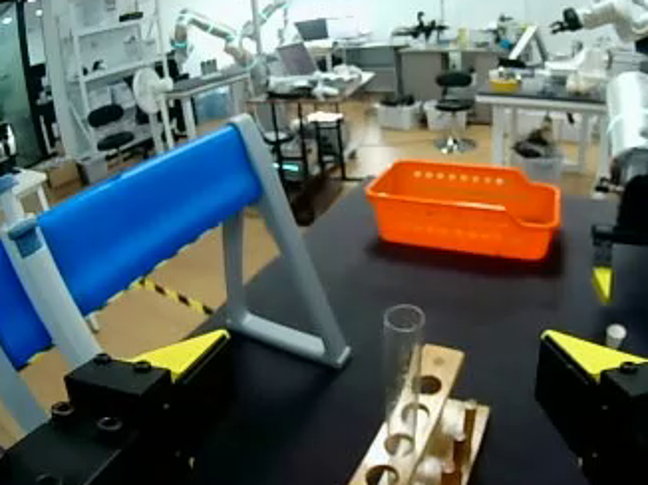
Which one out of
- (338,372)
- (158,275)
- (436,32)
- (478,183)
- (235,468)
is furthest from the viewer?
(436,32)

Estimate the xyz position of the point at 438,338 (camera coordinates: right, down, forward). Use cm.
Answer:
(13.0, 11.5, 47.2)

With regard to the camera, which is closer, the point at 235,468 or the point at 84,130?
the point at 235,468

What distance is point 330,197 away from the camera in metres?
2.65

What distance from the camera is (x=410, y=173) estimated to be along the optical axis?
0.74 m

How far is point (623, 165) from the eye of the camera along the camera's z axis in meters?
0.43

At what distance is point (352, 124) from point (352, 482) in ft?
13.73

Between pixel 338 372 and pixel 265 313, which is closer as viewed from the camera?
pixel 338 372

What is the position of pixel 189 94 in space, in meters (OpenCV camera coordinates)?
(-1.001, -1.035, 2.828)

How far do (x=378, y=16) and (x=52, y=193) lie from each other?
452.6cm

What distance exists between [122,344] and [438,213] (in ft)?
5.17

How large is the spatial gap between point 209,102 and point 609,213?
528.2 centimetres

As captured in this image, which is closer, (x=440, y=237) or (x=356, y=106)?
(x=440, y=237)

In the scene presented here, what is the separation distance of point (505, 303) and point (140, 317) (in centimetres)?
173.2

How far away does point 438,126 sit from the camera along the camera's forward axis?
358.5 cm

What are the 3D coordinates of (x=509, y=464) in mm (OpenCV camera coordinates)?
(155, 205, 314)

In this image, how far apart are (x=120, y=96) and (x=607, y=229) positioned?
183.34 inches

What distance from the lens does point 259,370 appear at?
0.47 metres

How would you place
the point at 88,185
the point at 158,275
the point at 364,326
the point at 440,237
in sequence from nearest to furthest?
the point at 364,326
the point at 440,237
the point at 158,275
the point at 88,185

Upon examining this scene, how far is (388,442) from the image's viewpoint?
0.27 meters

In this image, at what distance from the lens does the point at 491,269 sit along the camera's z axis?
1.866 feet

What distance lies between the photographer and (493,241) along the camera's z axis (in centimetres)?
57.7

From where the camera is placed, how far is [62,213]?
23.6cm
